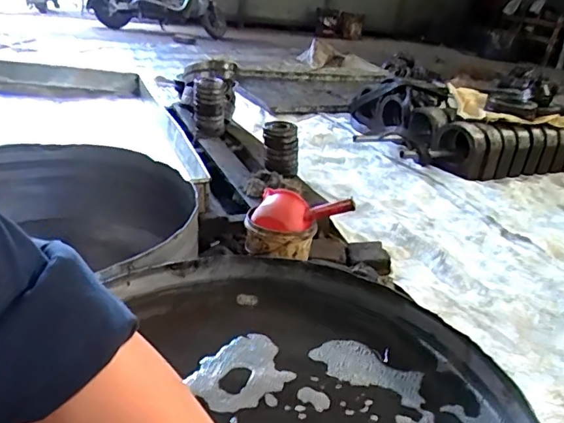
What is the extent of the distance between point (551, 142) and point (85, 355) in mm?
2269

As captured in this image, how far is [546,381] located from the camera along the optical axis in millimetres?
1101

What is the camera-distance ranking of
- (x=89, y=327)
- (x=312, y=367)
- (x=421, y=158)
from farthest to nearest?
(x=421, y=158) → (x=312, y=367) → (x=89, y=327)

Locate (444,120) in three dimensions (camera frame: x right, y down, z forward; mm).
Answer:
(722, -405, 2209)

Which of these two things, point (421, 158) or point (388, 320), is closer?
point (388, 320)

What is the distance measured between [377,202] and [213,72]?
0.914 meters

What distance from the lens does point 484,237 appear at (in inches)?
66.63

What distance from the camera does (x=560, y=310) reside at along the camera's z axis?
4.439 feet

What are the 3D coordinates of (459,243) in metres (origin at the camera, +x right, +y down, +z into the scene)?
(0.597, 0.107, 1.672)

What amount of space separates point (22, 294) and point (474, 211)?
1.827m

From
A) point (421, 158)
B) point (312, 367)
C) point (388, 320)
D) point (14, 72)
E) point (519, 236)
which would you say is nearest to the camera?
point (312, 367)

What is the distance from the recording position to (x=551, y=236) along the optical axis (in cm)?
170.4

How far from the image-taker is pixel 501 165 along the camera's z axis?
7.222 feet

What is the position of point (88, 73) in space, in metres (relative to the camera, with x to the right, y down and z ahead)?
(-0.976, -0.697, 2.569)

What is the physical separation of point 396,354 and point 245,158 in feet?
4.632

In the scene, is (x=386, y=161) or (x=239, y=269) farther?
(x=386, y=161)

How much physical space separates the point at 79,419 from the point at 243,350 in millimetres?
399

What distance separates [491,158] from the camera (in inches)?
85.54

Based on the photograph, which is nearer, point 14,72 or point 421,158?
point 421,158

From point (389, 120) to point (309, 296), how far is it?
1949 millimetres

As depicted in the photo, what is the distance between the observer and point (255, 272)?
793 mm

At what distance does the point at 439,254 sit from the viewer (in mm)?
1542

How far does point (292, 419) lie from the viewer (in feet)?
1.840
